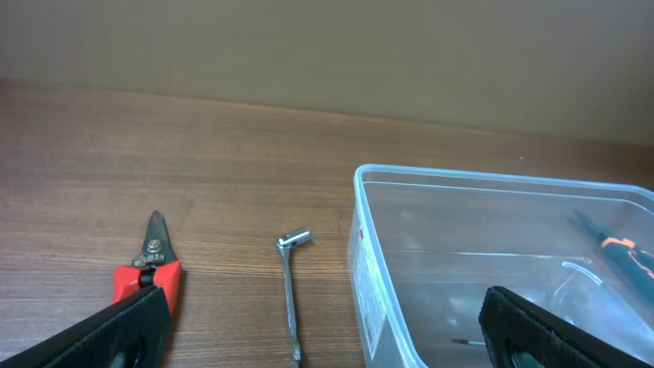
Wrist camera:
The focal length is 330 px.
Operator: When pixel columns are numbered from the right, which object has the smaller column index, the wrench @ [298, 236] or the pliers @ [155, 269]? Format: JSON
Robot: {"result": "the wrench"}
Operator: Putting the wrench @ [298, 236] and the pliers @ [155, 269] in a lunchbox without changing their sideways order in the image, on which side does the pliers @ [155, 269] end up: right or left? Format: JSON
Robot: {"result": "left"}
